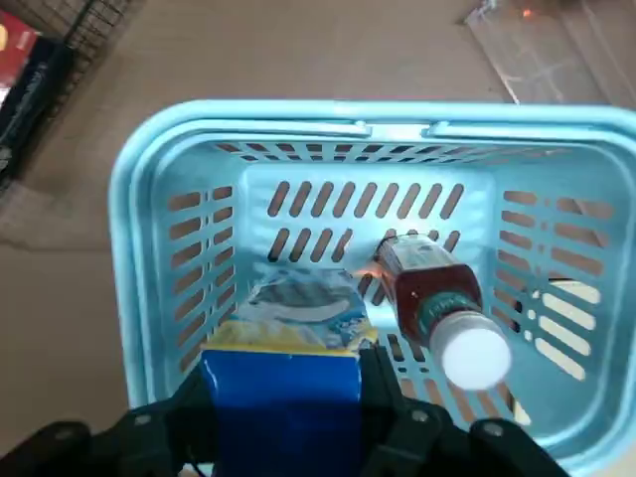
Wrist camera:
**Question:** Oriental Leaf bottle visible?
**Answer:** yes

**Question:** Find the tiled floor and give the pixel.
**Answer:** no tiled floor in this image

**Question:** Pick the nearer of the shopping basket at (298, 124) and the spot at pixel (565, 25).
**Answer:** the shopping basket at (298, 124)

